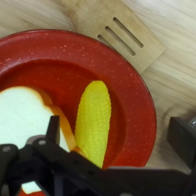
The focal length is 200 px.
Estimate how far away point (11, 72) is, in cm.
23.7
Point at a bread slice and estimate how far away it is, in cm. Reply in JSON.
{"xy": [18, 114], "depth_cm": 23.6}
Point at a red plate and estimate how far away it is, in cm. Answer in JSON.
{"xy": [141, 130], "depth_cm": 25.2}
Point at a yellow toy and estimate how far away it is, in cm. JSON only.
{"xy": [93, 120], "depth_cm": 23.0}
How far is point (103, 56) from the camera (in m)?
0.21
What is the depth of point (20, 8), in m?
0.22
